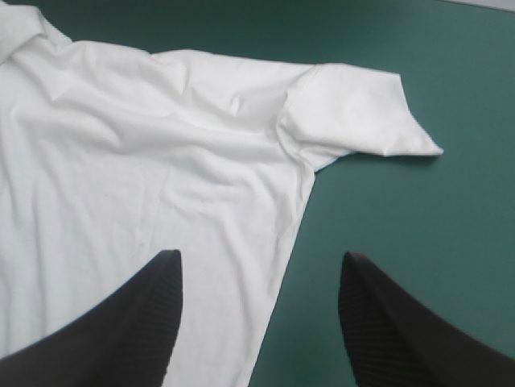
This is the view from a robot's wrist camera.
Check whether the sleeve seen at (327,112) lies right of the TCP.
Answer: yep
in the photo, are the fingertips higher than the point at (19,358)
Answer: yep
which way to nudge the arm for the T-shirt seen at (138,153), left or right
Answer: left
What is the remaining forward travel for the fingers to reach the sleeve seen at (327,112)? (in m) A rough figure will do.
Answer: approximately 0.34m
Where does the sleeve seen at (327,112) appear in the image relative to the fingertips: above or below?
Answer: above
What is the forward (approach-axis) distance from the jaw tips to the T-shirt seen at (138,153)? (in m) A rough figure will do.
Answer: approximately 0.33m
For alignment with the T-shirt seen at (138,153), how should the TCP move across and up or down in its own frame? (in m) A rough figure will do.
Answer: left: 0.14m, down: 0.07m
